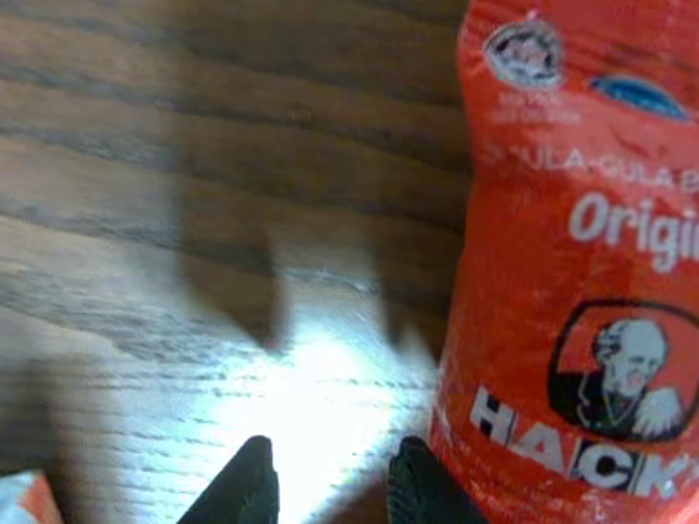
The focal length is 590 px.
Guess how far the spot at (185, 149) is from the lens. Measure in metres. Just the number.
0.101

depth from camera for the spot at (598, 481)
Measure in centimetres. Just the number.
7.1

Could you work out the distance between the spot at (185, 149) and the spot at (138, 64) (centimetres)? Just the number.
1.6

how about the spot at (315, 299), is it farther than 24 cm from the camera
no

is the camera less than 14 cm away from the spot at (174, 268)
yes

